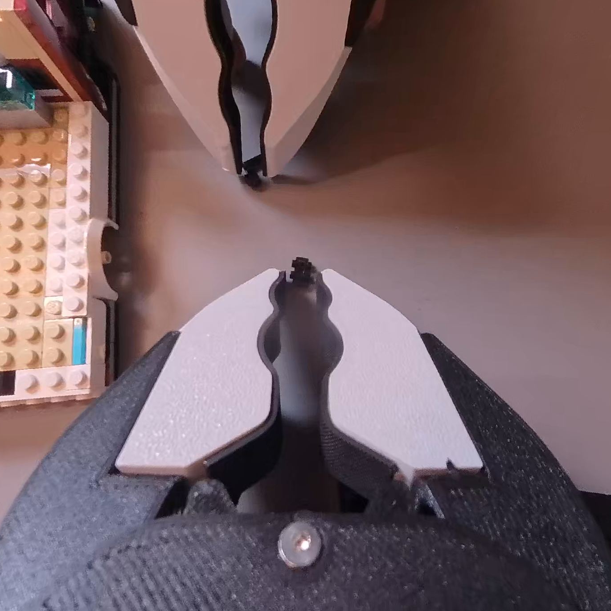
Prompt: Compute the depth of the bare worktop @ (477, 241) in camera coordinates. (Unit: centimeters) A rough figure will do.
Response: 15

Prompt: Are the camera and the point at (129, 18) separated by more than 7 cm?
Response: Yes.

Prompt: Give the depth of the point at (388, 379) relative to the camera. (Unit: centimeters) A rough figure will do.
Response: 8

